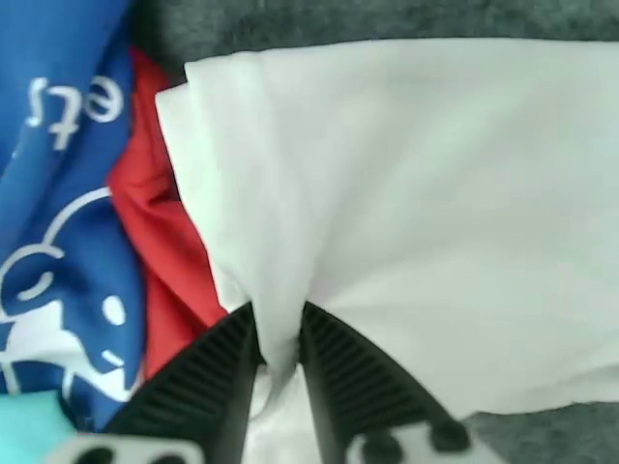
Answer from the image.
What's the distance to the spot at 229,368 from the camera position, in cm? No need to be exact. Depth: 10 centimetres.
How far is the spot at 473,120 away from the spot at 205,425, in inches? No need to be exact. Estimated: 5 inches.
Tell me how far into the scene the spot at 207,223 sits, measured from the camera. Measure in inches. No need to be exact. Close to 5 inches.
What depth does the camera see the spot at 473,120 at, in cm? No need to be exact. Looks like 14 centimetres.
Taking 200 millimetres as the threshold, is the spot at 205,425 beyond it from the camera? No
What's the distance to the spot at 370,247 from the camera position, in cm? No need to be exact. Maybe 15 centimetres.
